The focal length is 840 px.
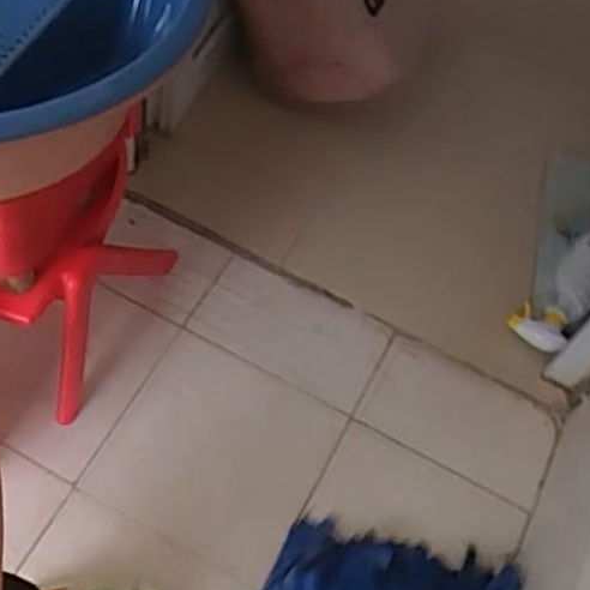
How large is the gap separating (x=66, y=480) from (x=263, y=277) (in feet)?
1.495

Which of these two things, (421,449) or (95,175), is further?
(421,449)

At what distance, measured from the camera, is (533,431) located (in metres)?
1.348

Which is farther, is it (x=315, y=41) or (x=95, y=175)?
(x=315, y=41)

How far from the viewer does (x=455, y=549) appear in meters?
1.234

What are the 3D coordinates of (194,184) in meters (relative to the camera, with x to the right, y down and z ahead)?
(-0.202, -0.224, 1.697)

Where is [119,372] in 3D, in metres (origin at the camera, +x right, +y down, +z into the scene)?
(-0.277, 0.122, 1.318)

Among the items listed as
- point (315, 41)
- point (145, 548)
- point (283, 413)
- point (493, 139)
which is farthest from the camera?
point (493, 139)

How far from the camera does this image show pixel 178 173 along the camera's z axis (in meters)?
1.675

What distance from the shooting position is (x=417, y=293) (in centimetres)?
187.4

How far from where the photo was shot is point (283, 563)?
45.66 inches

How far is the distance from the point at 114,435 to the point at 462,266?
896 millimetres

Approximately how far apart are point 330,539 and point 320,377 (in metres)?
0.262

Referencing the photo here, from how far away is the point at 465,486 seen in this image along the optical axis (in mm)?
1290

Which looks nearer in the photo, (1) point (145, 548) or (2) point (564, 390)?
(1) point (145, 548)

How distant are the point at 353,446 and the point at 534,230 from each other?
2.493ft

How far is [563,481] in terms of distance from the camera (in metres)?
1.319

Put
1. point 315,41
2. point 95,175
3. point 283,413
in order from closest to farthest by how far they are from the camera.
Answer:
point 95,175, point 283,413, point 315,41

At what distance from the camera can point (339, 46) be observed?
1.498 meters

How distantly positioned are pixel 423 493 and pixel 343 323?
302 mm

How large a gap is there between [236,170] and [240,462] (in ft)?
2.169

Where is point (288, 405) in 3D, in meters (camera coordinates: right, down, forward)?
(-0.010, 0.173, 1.316)

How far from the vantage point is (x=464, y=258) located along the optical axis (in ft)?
5.998
